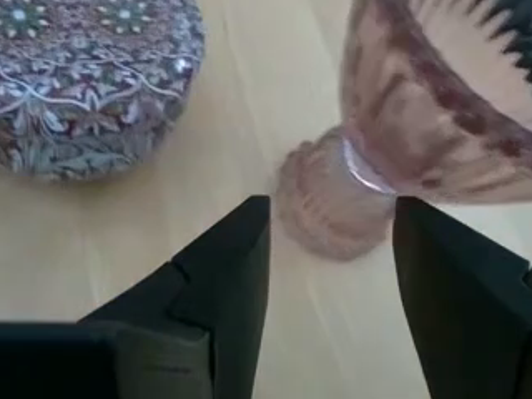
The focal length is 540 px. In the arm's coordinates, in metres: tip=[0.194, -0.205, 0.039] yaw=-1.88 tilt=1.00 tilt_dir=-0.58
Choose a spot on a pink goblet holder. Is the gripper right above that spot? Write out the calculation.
Pink goblet holder: pixel (501, 70)
Where the gripper would land: (255, 285)
Gap right in the picture: about 0.035 m
Gap up in the picture: about 0.032 m
Picture right, in the arm's axes = (cos(yaw), sin(yaw)) = (cos(-1.88), sin(-1.88)) = (-0.304, -0.953)
Picture up, in the arm's axes = (-sin(yaw), cos(yaw)) = (0.953, -0.304)
Move = gap right * picture right + gap up * picture up = 0.035 * (-0.304, -0.953) + 0.032 * (0.953, -0.304) = (0.020, -0.043) m
New position = tip + move = (0.194, -0.205) + (0.020, -0.043) = (0.214, -0.248) m
Length of the move = sqrt(0.020^2 + (-0.043)^2) = 0.047 m
Lined up (within 0.02 m)? 0.047 >= 0.02, so no
